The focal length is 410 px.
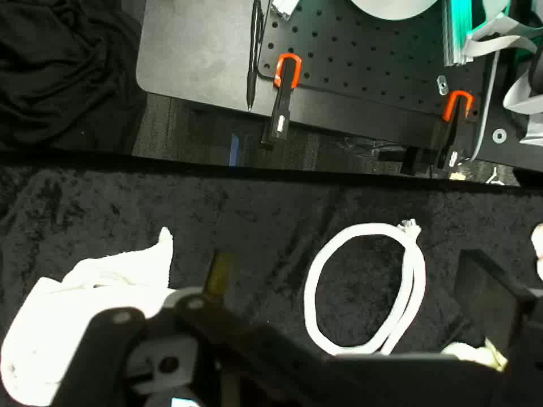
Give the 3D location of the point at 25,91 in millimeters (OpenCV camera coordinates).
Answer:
(-742, -338, 1251)

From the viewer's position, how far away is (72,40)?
125.1cm

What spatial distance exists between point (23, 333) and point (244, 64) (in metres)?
0.417

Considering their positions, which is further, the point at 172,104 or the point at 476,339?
the point at 172,104

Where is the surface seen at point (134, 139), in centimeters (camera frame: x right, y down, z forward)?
(-44.9, -20.9, 136.2)

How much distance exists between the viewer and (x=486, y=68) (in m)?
0.545

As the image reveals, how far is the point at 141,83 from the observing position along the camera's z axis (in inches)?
19.78

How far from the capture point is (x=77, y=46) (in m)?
1.262

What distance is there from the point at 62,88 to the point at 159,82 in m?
0.960

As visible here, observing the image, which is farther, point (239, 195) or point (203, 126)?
point (203, 126)

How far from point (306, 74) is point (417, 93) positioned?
0.147m

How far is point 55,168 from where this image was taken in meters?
0.481

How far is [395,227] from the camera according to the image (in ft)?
1.707

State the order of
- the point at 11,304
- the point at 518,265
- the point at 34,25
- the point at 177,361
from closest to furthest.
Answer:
the point at 177,361, the point at 11,304, the point at 518,265, the point at 34,25

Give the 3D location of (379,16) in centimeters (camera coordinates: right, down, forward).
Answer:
(13.1, -22.7, 50.7)

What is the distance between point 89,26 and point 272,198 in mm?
1087

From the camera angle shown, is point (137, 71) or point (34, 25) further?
point (34, 25)

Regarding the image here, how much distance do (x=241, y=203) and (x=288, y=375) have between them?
16.82 inches

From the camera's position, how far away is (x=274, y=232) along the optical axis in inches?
20.20

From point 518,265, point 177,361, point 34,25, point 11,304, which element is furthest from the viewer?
point 34,25

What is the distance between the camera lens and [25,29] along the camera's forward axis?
1.231 meters

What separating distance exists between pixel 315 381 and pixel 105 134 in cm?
141.2

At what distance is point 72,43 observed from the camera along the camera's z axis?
1253mm
